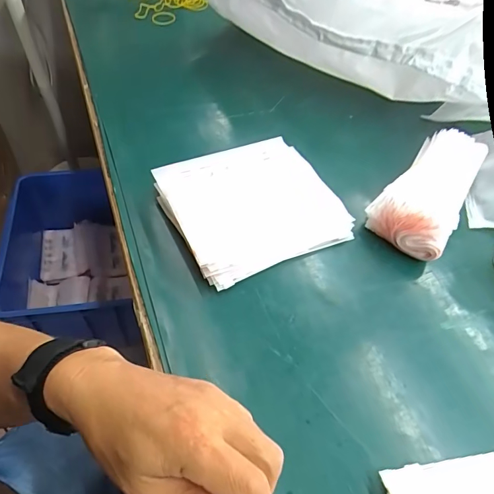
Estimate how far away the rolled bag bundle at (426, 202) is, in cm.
48.7
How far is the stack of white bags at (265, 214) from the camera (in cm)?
48.6
